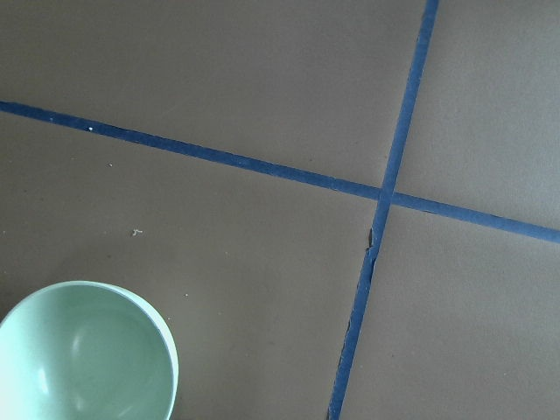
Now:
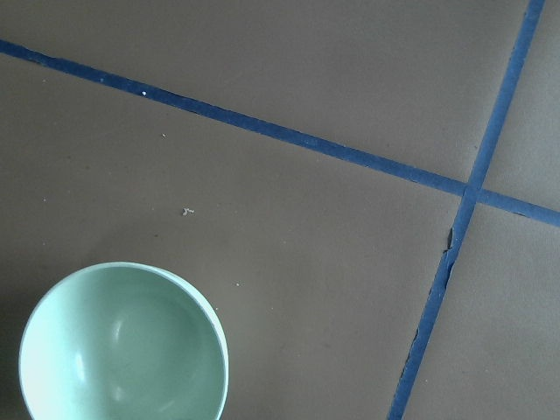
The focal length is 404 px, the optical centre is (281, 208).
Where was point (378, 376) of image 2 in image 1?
[318, 367]
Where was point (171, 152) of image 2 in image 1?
[118, 180]
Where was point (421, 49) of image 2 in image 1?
[332, 75]
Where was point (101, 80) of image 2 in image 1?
[50, 120]
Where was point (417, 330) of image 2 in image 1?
[349, 321]
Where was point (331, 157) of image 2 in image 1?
[261, 174]
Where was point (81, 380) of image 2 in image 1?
[46, 395]
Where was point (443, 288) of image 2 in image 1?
[368, 282]
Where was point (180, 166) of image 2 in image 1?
[127, 192]
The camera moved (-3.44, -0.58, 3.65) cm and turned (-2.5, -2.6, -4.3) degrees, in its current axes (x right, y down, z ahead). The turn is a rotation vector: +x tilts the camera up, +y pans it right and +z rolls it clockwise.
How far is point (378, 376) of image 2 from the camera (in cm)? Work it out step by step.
In image 1: (318, 367)
Lens distortion: small
Without the rotation = (318, 367) rotated by (2.5, 2.6, 4.3) degrees = (325, 351)
Shift in x = 325 − 378 = -53 px
Pixels from centre = 325 − 281 = 44 px
Depth = (focal length × move right − pixels from centre × move ahead) ÷ shift = (404 × (-3.44) − 44 × 3.65) ÷ (-53) = (-1389.76 − 160.6) ÷ (-53) = -1550.36 ÷ (-53) = 29.3 cm
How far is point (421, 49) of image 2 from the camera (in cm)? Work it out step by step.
In image 1: (332, 75)
Lens distortion: small
Without the rotation = (332, 75) rotated by (2.5, 2.6, 4.3) degrees = (362, 59)
Shift in x = 362 − 421 = -59 px
Pixels from centre = 362 − 281 = 81 px
Depth = (focal length × move right − pixels from centre × move ahead) ÷ shift = (404 × (-3.44) − 81 × 3.65) ÷ (-59) = (-1389.76 − 295.65) ÷ (-59) = -1685.41 ÷ (-59) = 28.6 cm
